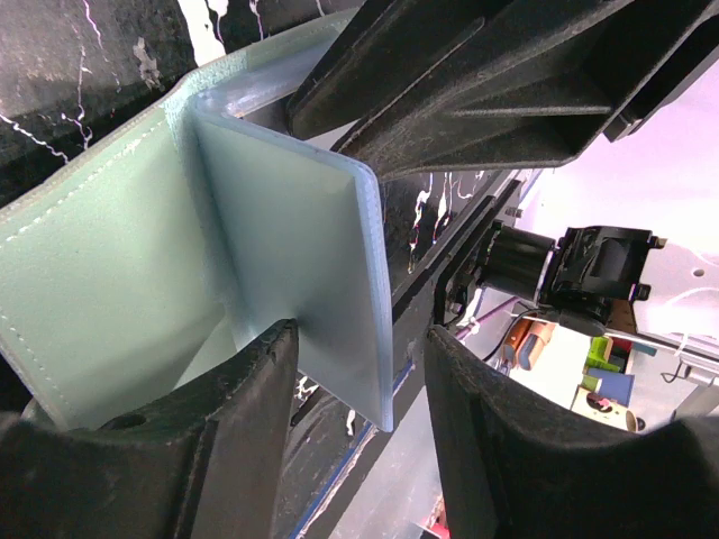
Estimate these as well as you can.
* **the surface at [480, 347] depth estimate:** 0.635 m
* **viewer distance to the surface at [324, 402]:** 0.282 m
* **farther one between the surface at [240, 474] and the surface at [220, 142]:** the surface at [220, 142]
